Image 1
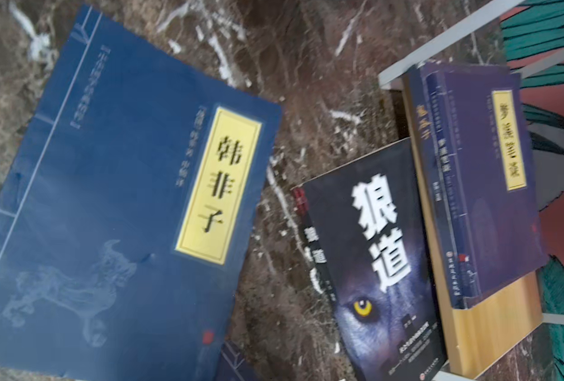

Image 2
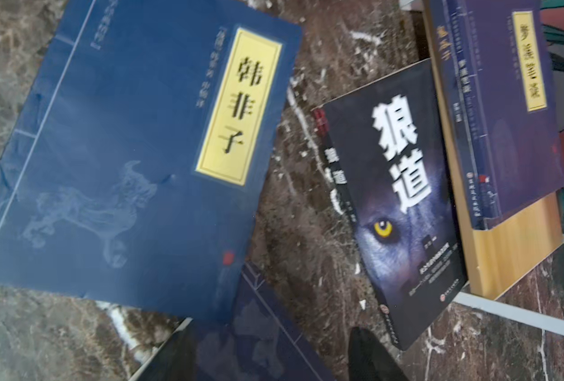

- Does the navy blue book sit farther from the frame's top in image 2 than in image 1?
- no
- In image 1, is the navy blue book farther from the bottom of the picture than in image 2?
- no
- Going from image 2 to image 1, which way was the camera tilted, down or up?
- up
